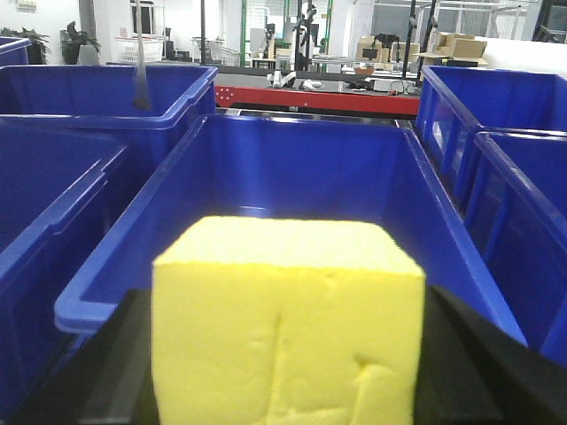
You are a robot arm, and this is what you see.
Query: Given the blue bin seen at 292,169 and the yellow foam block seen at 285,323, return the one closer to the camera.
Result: yellow foam block
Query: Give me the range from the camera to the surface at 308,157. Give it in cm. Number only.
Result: 72.1
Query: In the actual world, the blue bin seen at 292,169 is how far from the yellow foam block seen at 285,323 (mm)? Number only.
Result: 657
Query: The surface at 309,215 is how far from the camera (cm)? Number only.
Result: 76.5
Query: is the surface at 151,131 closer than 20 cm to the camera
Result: nope
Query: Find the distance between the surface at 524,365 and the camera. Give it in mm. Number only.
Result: 76
